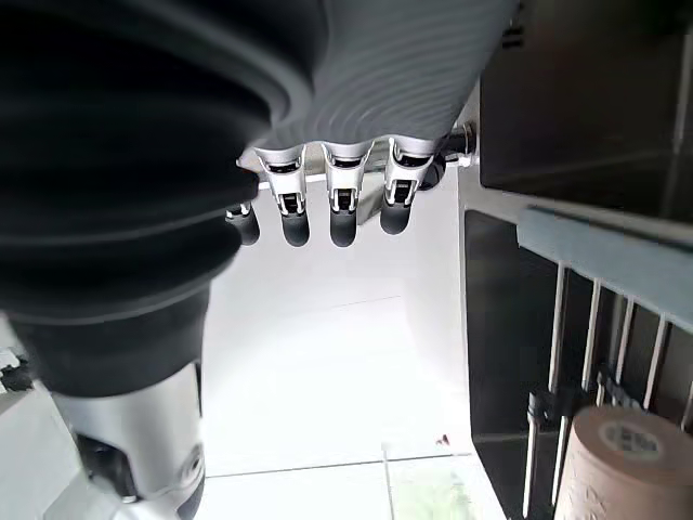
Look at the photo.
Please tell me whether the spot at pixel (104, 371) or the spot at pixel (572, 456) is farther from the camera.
spot at pixel (572, 456)
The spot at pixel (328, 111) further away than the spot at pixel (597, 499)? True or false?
False.
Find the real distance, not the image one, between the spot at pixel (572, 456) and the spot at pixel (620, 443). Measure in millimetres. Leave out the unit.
36
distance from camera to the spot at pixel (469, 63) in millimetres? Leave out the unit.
76
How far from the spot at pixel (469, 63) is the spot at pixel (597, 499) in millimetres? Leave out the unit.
322
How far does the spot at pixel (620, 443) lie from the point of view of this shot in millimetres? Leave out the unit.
255
